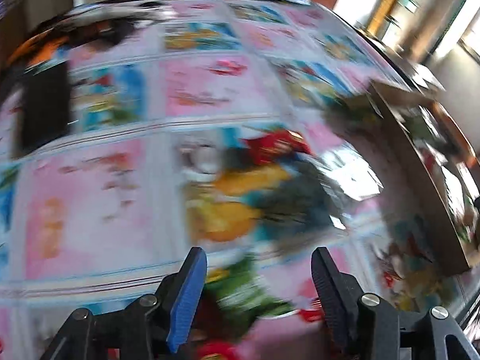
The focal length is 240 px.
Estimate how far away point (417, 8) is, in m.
1.620
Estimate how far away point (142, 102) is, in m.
0.236
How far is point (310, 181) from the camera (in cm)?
21.2
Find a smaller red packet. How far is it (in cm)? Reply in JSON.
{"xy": [277, 144], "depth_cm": 22.7}
